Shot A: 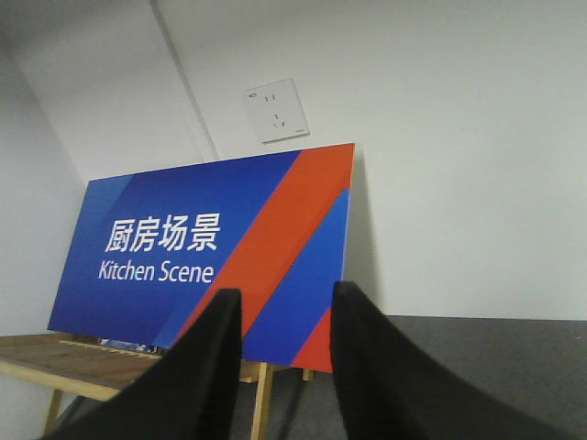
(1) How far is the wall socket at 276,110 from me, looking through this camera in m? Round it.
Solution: 0.72 metres
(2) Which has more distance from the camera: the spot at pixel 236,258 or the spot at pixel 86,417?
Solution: the spot at pixel 236,258
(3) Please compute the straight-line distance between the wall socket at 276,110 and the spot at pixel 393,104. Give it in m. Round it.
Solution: 0.19 metres
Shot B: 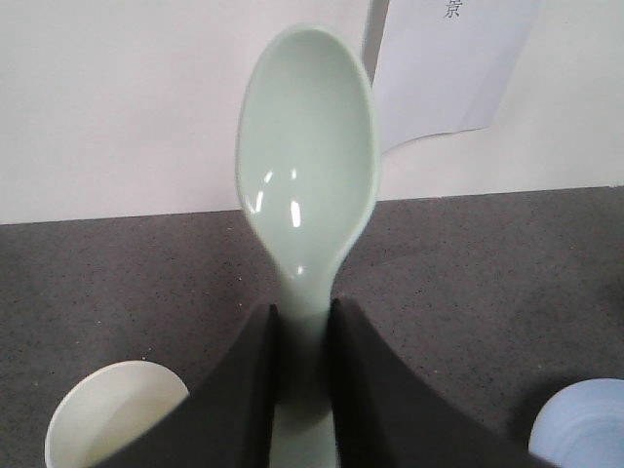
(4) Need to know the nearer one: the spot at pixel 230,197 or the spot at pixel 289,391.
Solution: the spot at pixel 289,391
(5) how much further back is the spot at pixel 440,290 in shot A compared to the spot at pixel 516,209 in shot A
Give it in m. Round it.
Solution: 0.11 metres
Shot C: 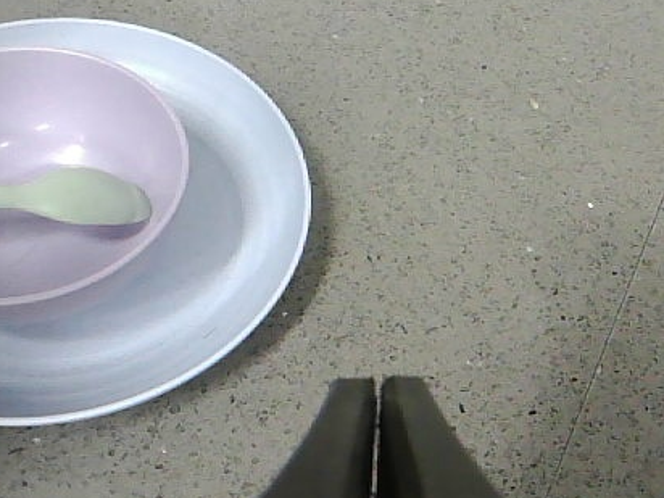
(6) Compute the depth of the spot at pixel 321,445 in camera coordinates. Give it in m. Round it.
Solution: 0.09 metres
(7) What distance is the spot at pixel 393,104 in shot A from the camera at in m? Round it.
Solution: 0.62 metres
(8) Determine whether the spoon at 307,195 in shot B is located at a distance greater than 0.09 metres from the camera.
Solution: yes
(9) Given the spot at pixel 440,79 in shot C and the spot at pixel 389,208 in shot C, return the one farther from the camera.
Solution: the spot at pixel 440,79 in shot C
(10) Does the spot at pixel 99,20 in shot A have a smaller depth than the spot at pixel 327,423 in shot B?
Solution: no
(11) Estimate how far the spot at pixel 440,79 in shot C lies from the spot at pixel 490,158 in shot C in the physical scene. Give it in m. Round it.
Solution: 0.06 metres
